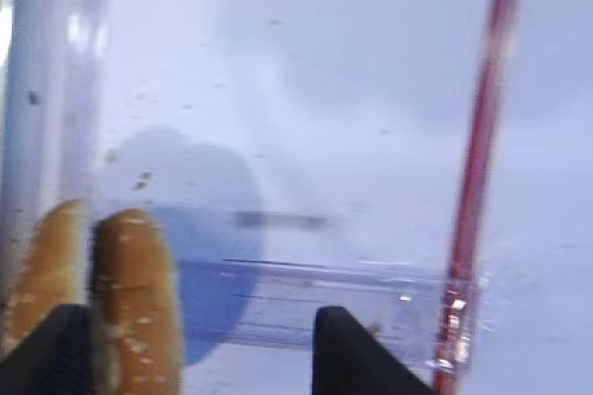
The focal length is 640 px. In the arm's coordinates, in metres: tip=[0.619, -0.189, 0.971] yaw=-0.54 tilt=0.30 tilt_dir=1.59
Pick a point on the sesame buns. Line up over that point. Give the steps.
Sesame buns: pixel (133, 343)
Spot straight below the gripper: (257, 211)
Offset right in the picture: about -0.033 m
Offset up in the picture: about -0.029 m
Picture right, in the arm's axes = (cos(yaw), sin(yaw)) = (cos(-0.54), sin(-0.54)) = (0.858, -0.514)
Picture up, in the arm's axes = (-sin(yaw), cos(yaw)) = (0.514, 0.858)
Move = offset right * picture right + offset up * picture up = -0.033 * (0.858, -0.514) + (-0.029) * (0.514, 0.858) = (-0.043, -0.008) m
Goal = tip + move = (0.619, -0.189) + (-0.043, -0.008) = (0.576, -0.197) m
Length of the move = sqrt((-0.043)^2 + (-0.008)^2) = 0.044 m
Lined up already (within 0.02 m)? 0.044 >= 0.02, so no
